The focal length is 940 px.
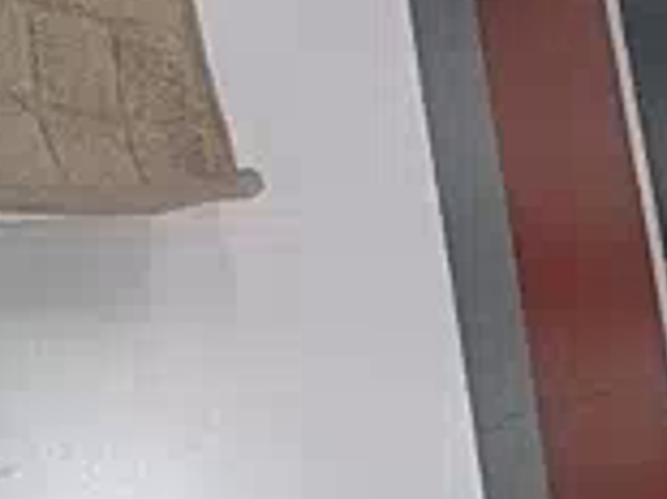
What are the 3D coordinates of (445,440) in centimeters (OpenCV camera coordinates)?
(4.6, 7.8, 38.8)

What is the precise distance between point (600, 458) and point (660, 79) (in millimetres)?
1470

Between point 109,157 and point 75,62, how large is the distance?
1.18 inches

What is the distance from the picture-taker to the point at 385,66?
40.7 centimetres

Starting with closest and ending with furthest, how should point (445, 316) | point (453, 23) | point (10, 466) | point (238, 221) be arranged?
point (10, 466) < point (238, 221) < point (445, 316) < point (453, 23)

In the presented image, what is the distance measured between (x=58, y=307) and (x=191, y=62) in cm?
9.7

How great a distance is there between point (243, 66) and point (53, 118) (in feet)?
0.296

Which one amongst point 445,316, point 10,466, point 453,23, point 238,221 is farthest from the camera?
point 453,23

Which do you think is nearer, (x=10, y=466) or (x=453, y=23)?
(x=10, y=466)

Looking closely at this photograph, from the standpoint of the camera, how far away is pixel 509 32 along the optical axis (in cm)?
233.2

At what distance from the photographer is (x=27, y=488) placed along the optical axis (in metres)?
0.246

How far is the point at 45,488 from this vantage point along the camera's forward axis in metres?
0.250

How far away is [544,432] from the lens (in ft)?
6.916

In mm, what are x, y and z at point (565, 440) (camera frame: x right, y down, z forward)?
(535, 440, 2173)

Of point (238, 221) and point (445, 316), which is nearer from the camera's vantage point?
point (238, 221)

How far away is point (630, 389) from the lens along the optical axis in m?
2.521

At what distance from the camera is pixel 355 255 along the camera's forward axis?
1.200 ft

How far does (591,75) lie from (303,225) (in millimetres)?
2526

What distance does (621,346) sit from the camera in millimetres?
2522

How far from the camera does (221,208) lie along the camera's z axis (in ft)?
1.044

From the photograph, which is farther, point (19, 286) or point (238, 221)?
point (238, 221)

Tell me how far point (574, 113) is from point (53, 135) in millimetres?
2435

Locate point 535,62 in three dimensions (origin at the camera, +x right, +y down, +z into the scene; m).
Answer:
(0.526, -0.490, 2.423)
